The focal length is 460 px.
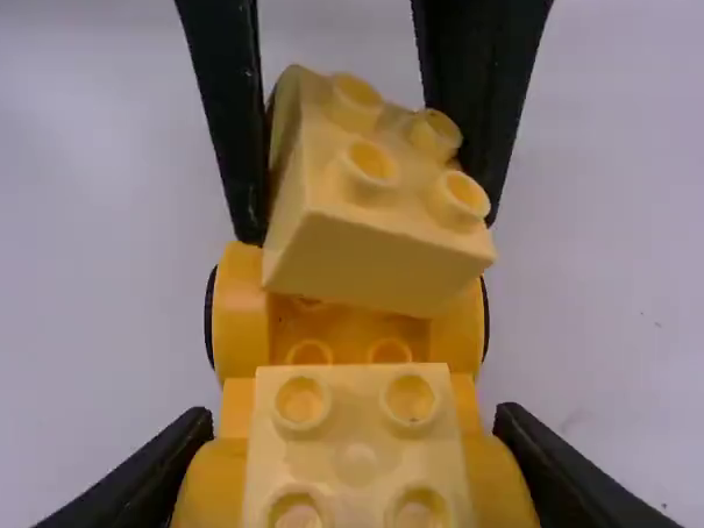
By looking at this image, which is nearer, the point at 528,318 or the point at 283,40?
the point at 528,318

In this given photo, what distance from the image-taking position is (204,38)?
63 mm

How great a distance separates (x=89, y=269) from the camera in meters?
0.137

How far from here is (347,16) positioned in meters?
0.239

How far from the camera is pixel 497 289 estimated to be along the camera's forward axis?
0.441 ft

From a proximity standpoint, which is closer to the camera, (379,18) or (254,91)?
(254,91)

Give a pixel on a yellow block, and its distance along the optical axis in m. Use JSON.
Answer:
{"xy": [377, 263], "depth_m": 0.071}

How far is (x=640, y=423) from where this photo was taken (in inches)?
4.35

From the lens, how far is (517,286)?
135mm

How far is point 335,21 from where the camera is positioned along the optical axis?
235 mm

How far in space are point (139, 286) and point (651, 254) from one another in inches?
6.22

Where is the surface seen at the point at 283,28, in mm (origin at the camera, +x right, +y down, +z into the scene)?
(-35, -119, 230)

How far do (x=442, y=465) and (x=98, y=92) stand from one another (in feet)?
0.667

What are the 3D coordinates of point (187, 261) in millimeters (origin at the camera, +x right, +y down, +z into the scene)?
(-50, -1, 139)

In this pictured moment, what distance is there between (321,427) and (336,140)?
0.140 feet

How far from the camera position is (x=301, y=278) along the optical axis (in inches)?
2.88

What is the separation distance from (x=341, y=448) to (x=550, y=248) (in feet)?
0.351

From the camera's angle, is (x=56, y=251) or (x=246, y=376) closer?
(x=246, y=376)
